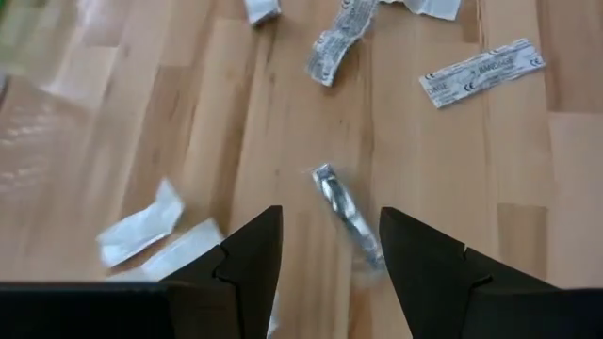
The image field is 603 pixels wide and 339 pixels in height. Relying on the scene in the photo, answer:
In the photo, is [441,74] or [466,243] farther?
[441,74]

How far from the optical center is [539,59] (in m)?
0.230

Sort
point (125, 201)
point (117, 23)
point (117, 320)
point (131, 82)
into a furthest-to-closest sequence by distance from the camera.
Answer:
point (117, 23)
point (131, 82)
point (125, 201)
point (117, 320)

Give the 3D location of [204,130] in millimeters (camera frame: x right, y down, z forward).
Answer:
(-78, -33, 241)

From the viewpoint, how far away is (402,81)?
0.777ft

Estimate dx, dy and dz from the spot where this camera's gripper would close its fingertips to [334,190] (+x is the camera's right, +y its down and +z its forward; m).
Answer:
(0.011, -0.007, 0.097)

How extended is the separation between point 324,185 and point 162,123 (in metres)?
0.143

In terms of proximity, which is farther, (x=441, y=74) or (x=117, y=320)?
(x=441, y=74)

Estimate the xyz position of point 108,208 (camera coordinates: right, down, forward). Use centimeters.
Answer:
(-14.8, 2.8, 23.0)

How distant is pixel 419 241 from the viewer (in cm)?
7.7

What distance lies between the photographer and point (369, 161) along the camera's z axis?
0.725ft

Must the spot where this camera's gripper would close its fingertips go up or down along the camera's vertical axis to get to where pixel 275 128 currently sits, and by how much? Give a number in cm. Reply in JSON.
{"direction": "up", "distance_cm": 5.3}

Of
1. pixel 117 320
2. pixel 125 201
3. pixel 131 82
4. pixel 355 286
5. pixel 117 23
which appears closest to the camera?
pixel 117 320

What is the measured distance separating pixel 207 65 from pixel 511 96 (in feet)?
0.789

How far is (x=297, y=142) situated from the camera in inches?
9.08

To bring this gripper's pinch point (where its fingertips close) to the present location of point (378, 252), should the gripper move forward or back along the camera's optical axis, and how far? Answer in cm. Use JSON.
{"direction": "forward", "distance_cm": 8.8}

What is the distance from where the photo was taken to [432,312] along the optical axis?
7.2cm

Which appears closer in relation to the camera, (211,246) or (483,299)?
(483,299)

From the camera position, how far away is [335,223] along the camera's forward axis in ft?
0.692

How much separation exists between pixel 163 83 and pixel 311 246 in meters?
0.184

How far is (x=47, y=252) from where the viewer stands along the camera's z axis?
0.225 m

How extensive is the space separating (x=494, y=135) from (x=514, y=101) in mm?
32

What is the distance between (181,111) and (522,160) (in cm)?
25.8

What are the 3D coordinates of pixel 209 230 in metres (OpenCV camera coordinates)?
(-0.066, 0.041, 0.214)

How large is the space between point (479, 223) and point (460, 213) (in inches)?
0.52

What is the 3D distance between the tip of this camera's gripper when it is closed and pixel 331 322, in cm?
11.4

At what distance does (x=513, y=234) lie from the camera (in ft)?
0.648
